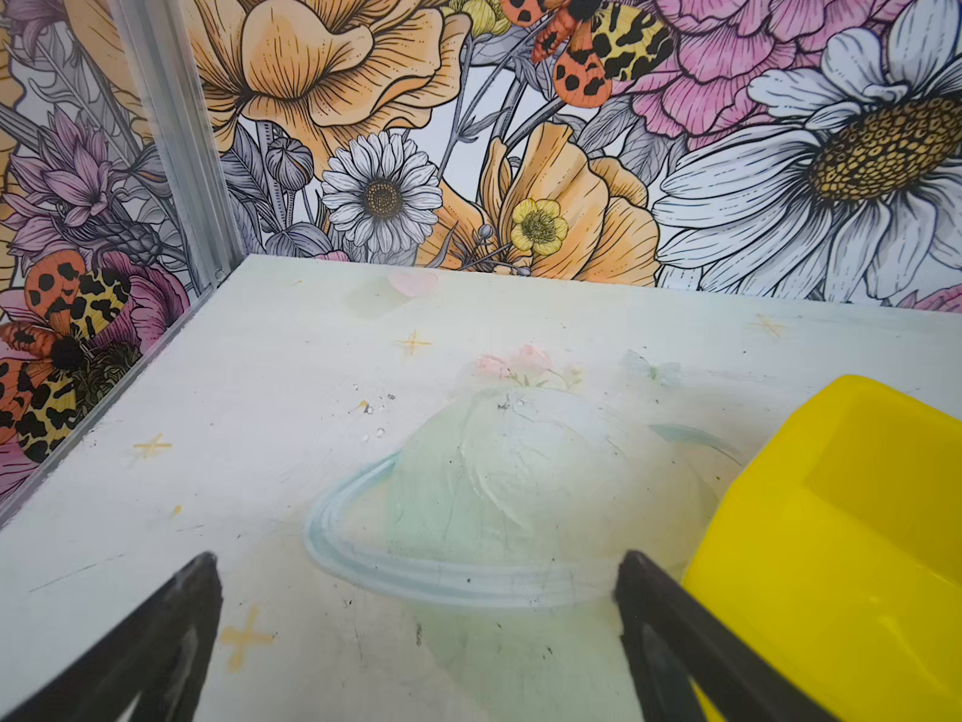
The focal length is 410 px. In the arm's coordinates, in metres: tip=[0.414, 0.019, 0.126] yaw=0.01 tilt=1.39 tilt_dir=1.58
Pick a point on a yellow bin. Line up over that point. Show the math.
Yellow bin: at (853, 562)
Spot straight below the gripper: below the picture
Error right in the picture ≈ 0.232 m
Error up in the picture ≈ 0.060 m
Picture right, in the arm's axes = (cos(yaw), sin(yaw)) = (cos(0.01), sin(0.01)) = (1.000, 0.010)
Picture up, in the arm's axes = (-sin(yaw), cos(yaw)) = (-0.010, 1.000)
Move = error right × picture right + error up × picture up = 0.232 × (1.000, 0.010) + 0.060 × (-0.010, 1.000) = (0.231, 0.062) m
Goal = tip + move = (0.414, 0.019) + (0.231, 0.062) = (0.645, 0.081) m
Length of the move = √(0.231² + 0.062²) = 0.239 m
Already lined up (within 0.02 m)? 0.239 ≥ 0.02, so no
